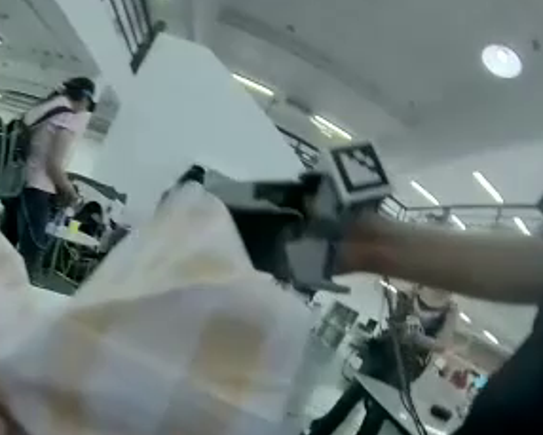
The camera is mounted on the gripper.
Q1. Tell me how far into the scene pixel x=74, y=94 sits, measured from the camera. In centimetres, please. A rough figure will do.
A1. approx. 135 cm

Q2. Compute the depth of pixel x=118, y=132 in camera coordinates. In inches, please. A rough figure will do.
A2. approx. 151 in

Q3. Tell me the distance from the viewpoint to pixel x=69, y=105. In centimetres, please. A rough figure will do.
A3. approx. 129 cm

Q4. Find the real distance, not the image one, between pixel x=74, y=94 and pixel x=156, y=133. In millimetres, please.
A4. approx. 2733 mm

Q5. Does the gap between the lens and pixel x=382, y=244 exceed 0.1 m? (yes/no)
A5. yes

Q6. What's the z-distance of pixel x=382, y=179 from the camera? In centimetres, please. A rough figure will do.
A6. approx. 30 cm

